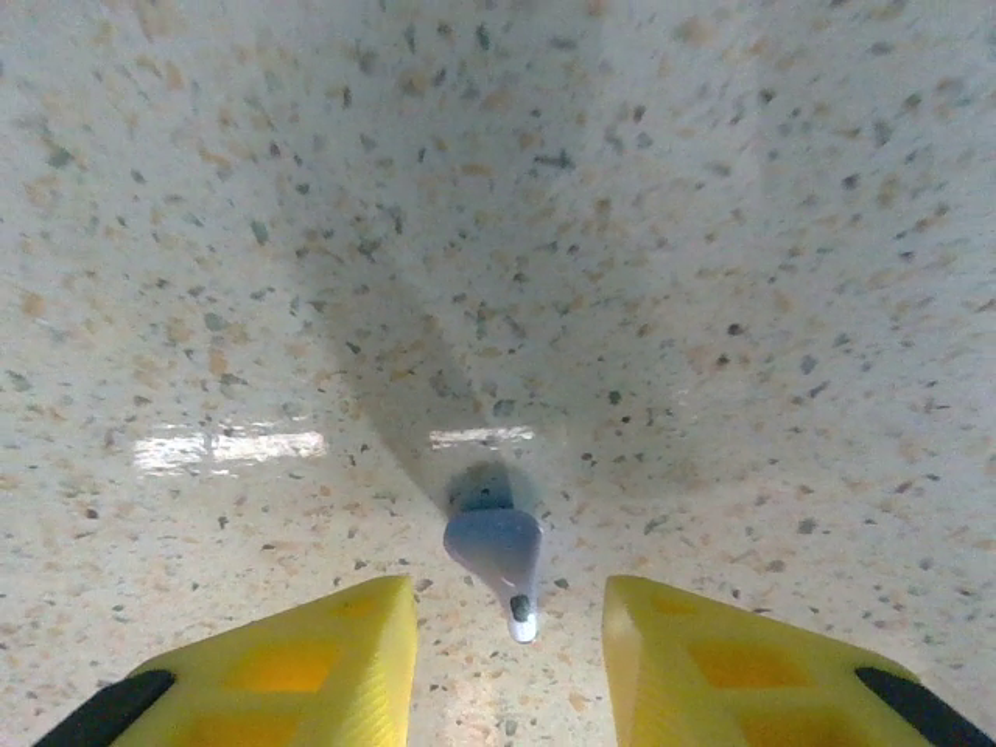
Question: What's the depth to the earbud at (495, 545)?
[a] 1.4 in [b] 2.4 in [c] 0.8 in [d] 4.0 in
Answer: d

